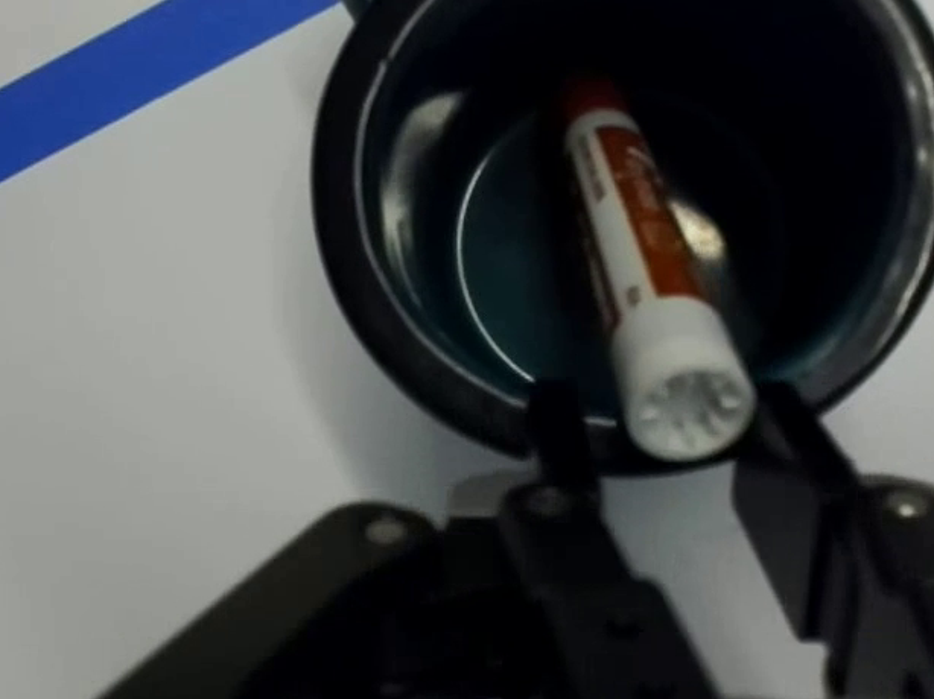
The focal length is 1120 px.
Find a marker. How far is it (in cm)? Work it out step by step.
Position in the image: (642, 221)
Endpoints: (590, 284), (700, 255)
Span in pixels = √((700 − 590)² + (284 − 255)²) = 114 px
Actual span ≈ 1.8 cm
Distance from the camera = focal length × actual span / span in pixels = 1120 × 1.8 / 114 = 17.7 cm
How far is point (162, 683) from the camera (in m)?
0.096
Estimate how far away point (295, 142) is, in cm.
28.2
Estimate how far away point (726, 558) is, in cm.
25.7
